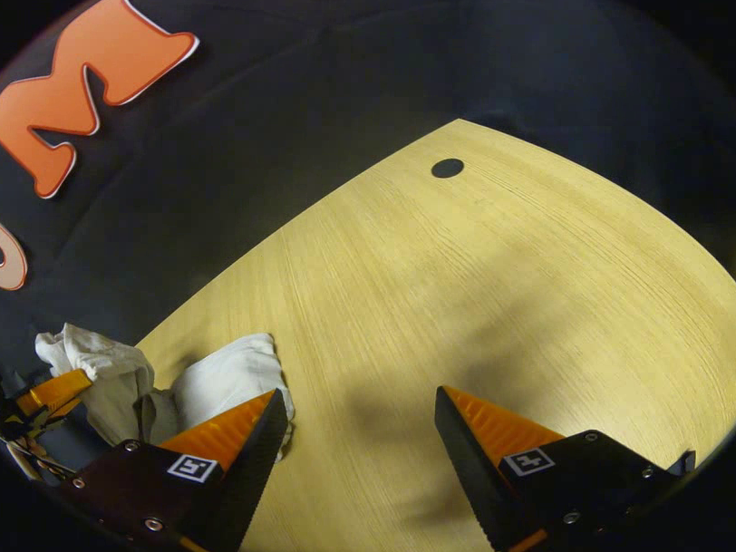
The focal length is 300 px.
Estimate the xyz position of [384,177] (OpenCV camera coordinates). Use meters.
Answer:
(0.031, -0.198, 0.486)

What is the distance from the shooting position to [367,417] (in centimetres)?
26.1

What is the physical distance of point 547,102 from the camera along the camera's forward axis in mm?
350

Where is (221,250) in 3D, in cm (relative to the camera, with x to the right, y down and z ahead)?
(-29.5, -5.8, 53.3)

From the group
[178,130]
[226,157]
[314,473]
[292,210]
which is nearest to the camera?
[314,473]

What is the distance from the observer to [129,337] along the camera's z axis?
0.58m

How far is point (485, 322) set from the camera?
263 mm

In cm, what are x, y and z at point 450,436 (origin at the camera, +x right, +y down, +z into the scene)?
(3.8, 8.2, 11.0)

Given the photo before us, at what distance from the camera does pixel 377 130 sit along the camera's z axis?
462mm

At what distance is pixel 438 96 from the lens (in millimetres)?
435

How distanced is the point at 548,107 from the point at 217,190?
0.61m

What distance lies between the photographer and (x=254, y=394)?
0.30 m

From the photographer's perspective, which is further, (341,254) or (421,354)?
(341,254)

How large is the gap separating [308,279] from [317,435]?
250 millimetres

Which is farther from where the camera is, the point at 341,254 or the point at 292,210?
the point at 292,210

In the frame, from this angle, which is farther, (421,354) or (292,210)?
(292,210)

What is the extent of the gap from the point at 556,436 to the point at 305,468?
0.28 metres

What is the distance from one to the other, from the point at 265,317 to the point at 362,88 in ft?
1.46

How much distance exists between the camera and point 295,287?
43.2 cm

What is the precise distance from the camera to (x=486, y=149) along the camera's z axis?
403mm

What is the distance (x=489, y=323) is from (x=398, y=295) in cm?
11.2

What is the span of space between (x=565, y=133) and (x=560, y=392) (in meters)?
0.49

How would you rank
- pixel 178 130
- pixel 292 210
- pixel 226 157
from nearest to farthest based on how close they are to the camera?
1. pixel 178 130
2. pixel 226 157
3. pixel 292 210
